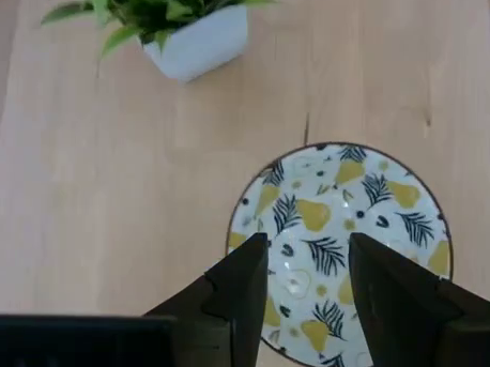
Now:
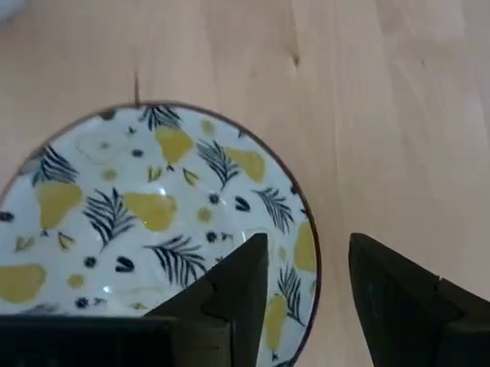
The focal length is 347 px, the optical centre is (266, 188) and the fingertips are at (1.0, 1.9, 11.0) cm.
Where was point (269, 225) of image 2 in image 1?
[404, 240]
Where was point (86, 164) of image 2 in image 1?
[290, 175]
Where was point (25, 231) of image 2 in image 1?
[249, 213]
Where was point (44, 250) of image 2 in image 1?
[251, 228]
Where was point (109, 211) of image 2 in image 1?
[286, 210]
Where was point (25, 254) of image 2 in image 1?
[245, 228]
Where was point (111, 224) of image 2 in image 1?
[285, 219]
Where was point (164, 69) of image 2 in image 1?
[329, 115]
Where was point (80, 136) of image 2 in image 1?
[298, 157]
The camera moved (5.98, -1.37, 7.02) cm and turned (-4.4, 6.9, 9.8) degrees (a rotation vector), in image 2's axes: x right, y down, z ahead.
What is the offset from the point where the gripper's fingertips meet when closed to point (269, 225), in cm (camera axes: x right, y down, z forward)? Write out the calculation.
Same point in image 1: (404, 240)
Lens distortion: small
Without the rotation = (404, 240) rotated by (4.4, -6.9, -9.8) degrees = (361, 192)
Parallax in x = 361 − 269 = 92 px
Pixels from centre = 361 − 266 = 95 px
Depth = (focal length × move right − pixels from centre × move ahead) ÷ parallax = (347 × 5.98 − 95 × 7.02) ÷ 92 = (2075.06 − 666.9) ÷ 92 = 1408.16 ÷ 92 = 15.3 cm
Right of the camera = (x − centre x) × depth ÷ focal length = (269 − 266) × 15.3 ÷ 347 = 0.1 cm
Down from the camera = (y − centre y) × depth ÷ focal length = (225 − 188) × 15.3 ÷ 347 = 1.6 cm
From the fingertips = (right, down, depth) − fingertips = (0.1, 1.6, 15.3) − (1.0, 1.9, 11.0) = (-0.9, -0.3, 4.3) cm
If I closed now, would that point be between the fingertips? no
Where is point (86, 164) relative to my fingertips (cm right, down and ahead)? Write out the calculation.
Same point in image 1: (290, 175)
Lens distortion: small
Without the rotation = (290, 175) rotated by (4.4, -6.9, -9.8) degrees = (243, 148)
Parallax in x = 243 − 86 = 157 px
Pixels from centre = 243 − 266 = -23 px
Depth = (focal length × move right − pixels from centre × move ahead) ÷ parallax = (347 × 5.98 − (-23) × 7.02) ÷ 157 = (2075.06 − (-161.46)) ÷ 157 = 2236.52 ÷ 157 = 14.2 cm
Right of the camera = (x − centre x) × depth ÷ focal length = (86 − 266) × 14.2 ÷ 347 = -7.4 cm
Down from the camera = (y − centre y) × depth ÷ focal length = (164 − 188) × 14.2 ÷ 347 = -1.0 cm
From the fingertips = (right, down, depth) − fingertips = (-7.4, -1.0, 14.2) − (1.0, 1.9, 11.0) = (-8.4, -2.9, 3.2) cm
If I closed now, would that point be between the fingertips? no
